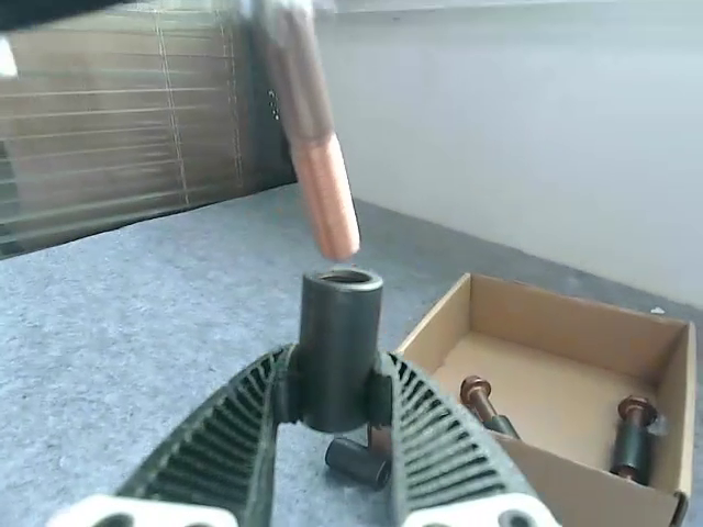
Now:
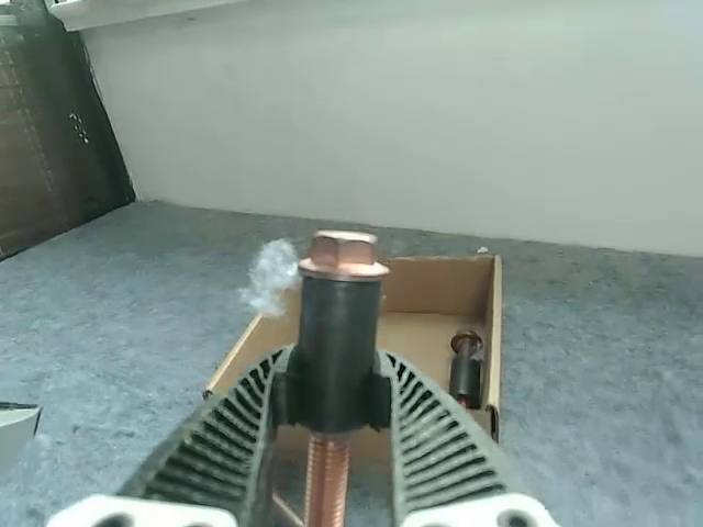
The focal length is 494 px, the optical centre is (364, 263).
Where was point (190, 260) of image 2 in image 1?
hidden
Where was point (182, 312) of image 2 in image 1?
hidden
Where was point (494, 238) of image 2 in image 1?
[675, 299]
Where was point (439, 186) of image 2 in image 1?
[623, 228]
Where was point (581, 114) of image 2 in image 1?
out of view
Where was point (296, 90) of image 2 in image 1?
[488, 103]
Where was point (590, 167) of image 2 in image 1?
out of view
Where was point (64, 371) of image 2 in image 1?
[230, 324]
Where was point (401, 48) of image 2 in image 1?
[618, 78]
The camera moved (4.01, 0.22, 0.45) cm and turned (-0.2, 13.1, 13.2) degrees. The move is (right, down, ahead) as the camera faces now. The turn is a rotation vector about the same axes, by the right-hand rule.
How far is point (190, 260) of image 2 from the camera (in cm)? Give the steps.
Same point in image 1: hidden, so can't triangulate
Depth by eye ≈ 53.8 cm
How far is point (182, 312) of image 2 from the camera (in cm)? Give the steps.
Same point in image 1: hidden, so can't triangulate
Depth by eye ≈ 44.1 cm
